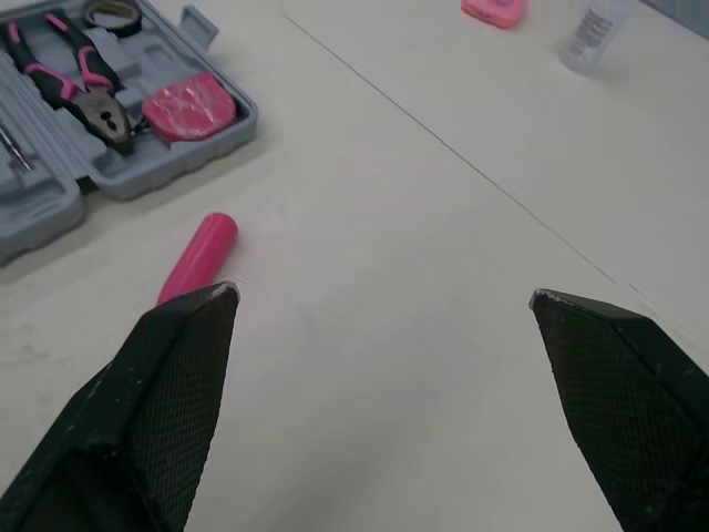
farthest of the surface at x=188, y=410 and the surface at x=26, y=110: the surface at x=26, y=110
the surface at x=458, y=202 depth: 31.3 cm
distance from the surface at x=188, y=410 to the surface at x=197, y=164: 25.5 cm
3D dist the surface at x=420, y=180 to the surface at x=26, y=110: 26.7 cm
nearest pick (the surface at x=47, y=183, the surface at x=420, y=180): the surface at x=47, y=183
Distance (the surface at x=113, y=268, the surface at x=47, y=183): 7.1 cm
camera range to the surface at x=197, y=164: 29.3 cm
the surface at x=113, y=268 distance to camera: 25.3 cm
